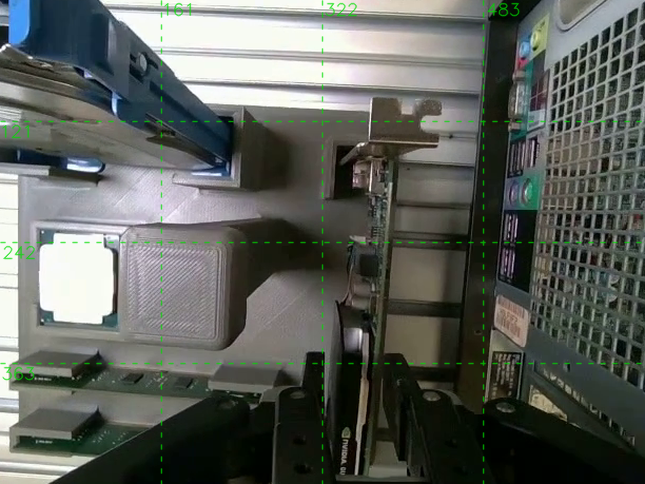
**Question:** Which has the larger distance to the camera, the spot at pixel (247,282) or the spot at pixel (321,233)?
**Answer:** The spot at pixel (321,233)

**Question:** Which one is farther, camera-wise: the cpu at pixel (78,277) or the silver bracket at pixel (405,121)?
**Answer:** The cpu

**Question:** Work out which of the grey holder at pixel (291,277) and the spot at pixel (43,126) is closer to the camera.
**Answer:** The spot at pixel (43,126)

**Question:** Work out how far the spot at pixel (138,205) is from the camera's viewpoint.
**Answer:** Approx. 239 mm

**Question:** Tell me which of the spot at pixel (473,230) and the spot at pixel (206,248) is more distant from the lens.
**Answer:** The spot at pixel (473,230)

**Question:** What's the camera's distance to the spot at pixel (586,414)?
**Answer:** Approx. 136 mm

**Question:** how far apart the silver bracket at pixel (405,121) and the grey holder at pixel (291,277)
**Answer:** Approx. 146 mm

